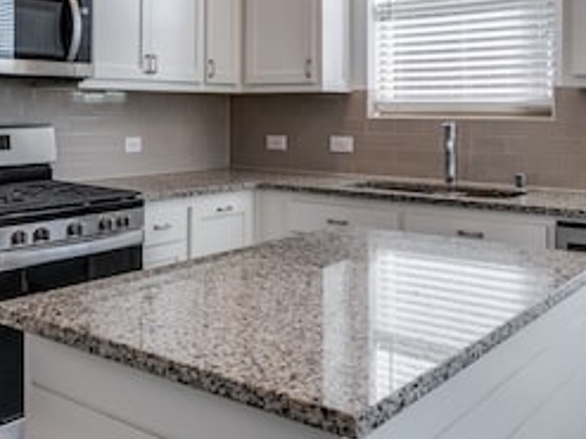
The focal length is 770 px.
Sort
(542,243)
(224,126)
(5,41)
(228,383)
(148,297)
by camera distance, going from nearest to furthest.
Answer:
1. (228,383)
2. (148,297)
3. (5,41)
4. (542,243)
5. (224,126)

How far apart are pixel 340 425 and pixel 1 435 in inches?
77.3

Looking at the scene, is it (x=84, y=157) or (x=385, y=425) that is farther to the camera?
(x=84, y=157)

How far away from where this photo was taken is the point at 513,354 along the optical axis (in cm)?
158

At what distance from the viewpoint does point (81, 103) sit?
12.0 feet

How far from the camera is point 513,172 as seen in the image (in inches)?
153

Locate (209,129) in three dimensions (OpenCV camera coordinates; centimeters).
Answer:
(-50, -54, 460)

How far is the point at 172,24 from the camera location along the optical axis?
3.72m

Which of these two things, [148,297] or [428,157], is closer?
[148,297]

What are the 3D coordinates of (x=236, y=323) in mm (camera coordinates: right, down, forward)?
(-97, 165, 1289)

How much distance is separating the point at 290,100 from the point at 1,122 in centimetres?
182

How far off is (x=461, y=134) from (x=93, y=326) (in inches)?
121

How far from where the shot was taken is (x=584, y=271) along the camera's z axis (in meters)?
1.89

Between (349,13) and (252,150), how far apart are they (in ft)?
3.27

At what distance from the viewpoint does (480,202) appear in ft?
10.8

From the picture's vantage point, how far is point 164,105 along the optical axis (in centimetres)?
422

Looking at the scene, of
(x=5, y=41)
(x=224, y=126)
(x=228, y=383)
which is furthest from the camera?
(x=224, y=126)

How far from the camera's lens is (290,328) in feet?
4.23

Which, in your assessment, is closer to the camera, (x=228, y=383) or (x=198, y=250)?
(x=228, y=383)

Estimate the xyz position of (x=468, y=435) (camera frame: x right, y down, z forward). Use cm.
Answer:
(26, 33, 139)

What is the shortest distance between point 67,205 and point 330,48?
1.87 metres

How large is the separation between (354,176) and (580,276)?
2.49m

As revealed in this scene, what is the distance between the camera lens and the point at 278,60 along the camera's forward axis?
4095mm
